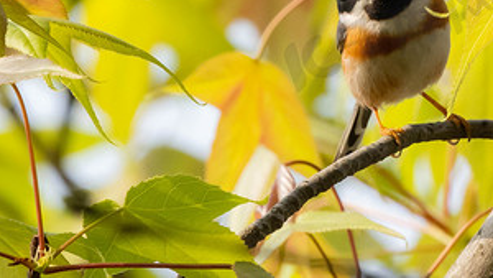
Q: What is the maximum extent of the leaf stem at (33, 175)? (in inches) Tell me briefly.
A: 1.9 in.
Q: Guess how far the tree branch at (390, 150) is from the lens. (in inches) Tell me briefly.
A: Close to 17.7 in.
